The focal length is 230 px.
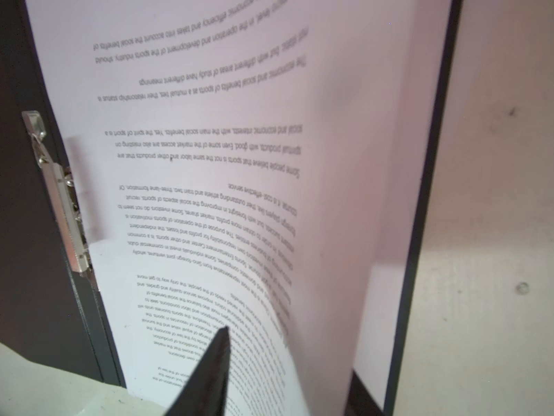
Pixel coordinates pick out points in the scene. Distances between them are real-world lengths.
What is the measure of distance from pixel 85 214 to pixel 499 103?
0.812 feet

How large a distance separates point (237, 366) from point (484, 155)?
0.187 metres

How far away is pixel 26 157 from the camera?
17.0cm

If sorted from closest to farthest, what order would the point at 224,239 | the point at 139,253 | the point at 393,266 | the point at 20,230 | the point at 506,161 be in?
the point at 506,161 → the point at 393,266 → the point at 224,239 → the point at 139,253 → the point at 20,230

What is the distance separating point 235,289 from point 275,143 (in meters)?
0.092

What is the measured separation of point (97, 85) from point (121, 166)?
0.153 ft

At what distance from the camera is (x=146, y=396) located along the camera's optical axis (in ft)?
0.720

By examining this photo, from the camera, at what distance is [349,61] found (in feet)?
0.315

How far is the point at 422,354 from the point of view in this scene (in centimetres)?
13.0

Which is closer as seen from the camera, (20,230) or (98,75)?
(98,75)

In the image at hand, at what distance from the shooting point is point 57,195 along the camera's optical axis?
0.533 ft

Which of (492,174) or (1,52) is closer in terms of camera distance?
(492,174)

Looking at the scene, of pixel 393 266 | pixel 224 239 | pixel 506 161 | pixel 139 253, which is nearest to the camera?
pixel 506 161

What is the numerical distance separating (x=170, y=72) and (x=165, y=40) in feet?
0.048

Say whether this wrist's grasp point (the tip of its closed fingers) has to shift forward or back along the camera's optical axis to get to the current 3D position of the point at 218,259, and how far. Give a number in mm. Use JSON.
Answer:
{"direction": "forward", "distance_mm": 55}

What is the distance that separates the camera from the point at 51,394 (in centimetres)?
28.3

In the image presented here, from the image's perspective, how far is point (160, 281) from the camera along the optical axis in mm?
170

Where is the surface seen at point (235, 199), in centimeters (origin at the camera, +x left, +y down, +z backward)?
(2.4, -0.4, -13.2)

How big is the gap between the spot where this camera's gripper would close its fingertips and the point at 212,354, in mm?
26

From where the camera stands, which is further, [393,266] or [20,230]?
[20,230]

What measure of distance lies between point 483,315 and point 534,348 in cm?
2.5

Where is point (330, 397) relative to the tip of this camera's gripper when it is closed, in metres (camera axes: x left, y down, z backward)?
(-0.023, 0.011, 0.014)

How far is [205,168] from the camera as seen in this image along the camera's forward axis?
133mm

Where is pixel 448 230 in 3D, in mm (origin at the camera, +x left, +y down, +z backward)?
(-79, 10, -110)

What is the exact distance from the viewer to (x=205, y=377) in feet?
0.220

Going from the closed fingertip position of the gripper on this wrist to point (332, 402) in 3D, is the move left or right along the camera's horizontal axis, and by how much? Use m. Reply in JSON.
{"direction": "right", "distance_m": 0.022}

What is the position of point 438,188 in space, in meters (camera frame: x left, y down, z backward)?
(-0.072, -0.008, -0.106)
